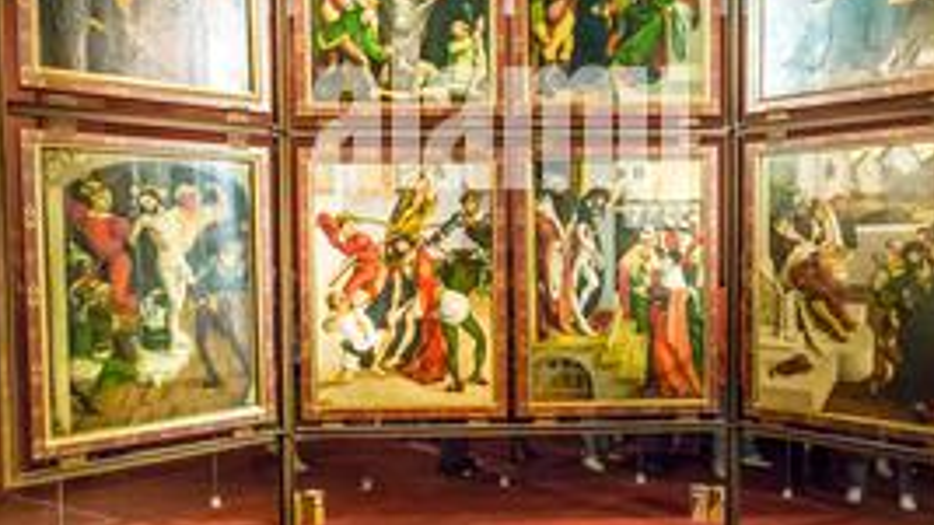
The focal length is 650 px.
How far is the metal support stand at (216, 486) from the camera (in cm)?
378.7
